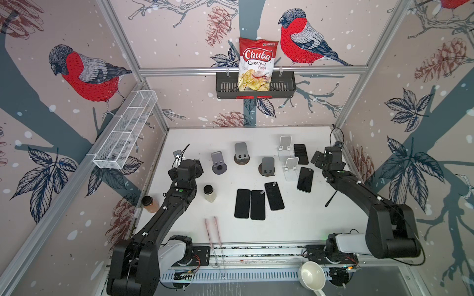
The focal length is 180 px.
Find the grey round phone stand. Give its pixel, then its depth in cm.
(220, 167), 102.0 cm
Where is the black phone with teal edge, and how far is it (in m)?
(304, 184), 1.118 m
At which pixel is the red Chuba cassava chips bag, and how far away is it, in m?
(255, 73), 0.874 m
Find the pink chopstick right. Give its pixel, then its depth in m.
(217, 232), 0.792 m
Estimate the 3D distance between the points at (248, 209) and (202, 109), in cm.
68.2
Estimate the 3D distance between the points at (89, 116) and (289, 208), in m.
0.940
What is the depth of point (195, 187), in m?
0.687
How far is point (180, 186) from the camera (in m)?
0.655
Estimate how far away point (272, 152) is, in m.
1.093
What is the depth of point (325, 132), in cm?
121.5
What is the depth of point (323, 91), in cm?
107.7
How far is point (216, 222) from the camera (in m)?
0.828
